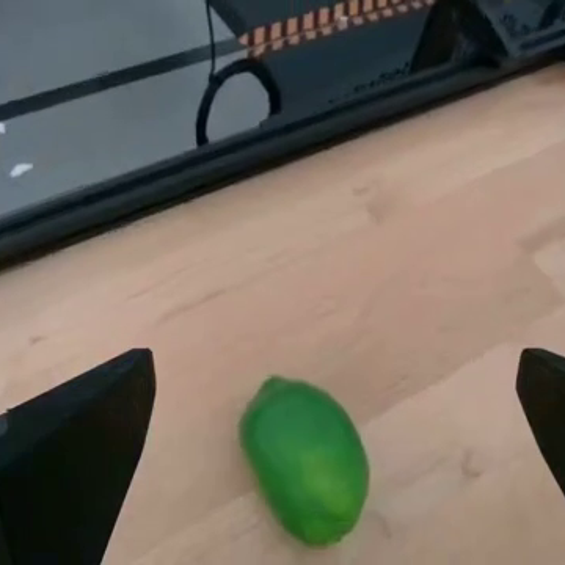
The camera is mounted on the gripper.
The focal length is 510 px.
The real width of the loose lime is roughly 43 millimeters.
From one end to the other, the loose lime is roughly 67 millimeters.
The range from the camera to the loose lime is 190 millimeters.
